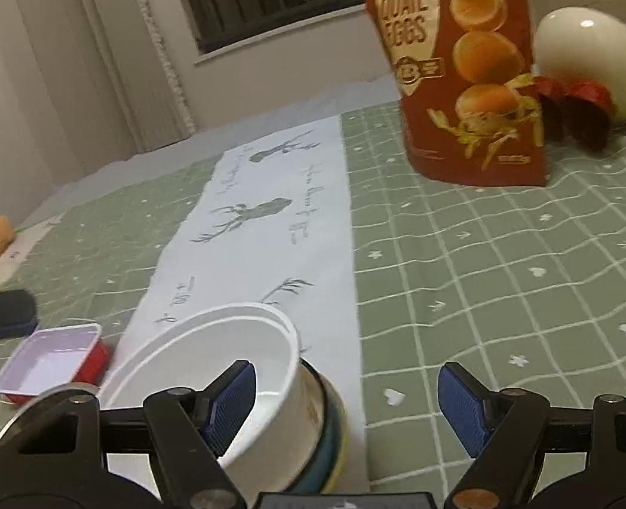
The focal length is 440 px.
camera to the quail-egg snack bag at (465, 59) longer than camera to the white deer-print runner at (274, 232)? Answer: no
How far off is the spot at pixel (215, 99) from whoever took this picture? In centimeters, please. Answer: Roughly 224.6 centimeters from the viewpoint.
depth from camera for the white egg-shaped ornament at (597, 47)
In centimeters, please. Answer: Its depth is about 47.4 centimeters.
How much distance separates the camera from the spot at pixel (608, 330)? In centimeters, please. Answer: 28.7 centimeters or so.
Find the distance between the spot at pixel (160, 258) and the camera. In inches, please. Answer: It's 26.2 inches away.
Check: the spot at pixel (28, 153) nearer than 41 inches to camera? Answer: no
